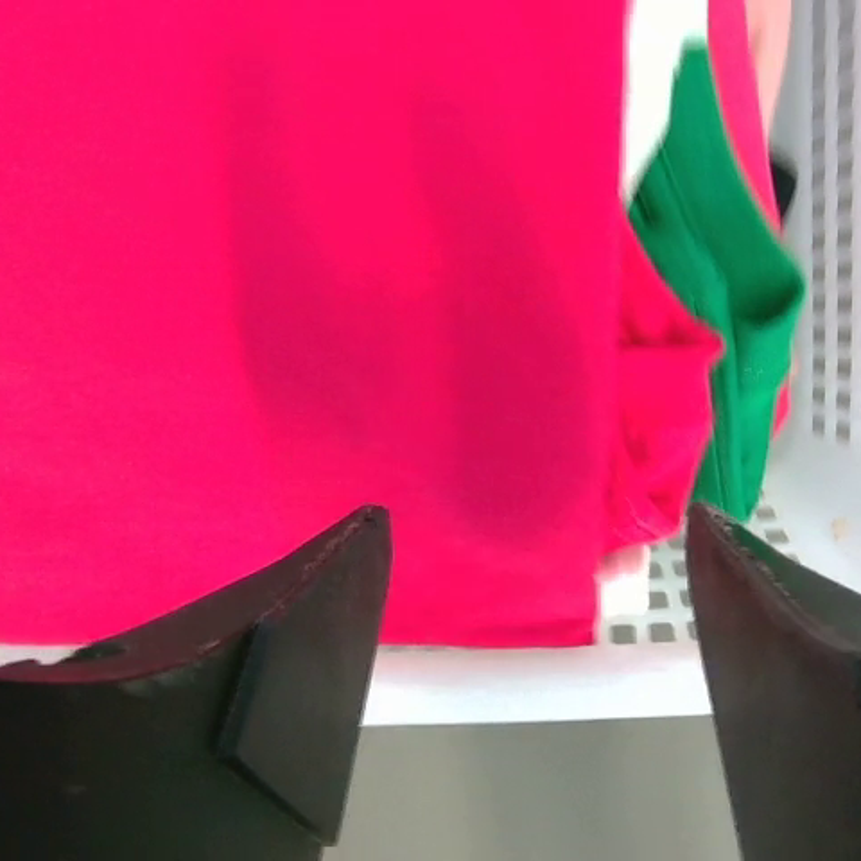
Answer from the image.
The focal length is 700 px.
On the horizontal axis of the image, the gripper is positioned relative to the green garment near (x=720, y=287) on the left.
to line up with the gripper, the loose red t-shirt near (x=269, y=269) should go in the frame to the right.
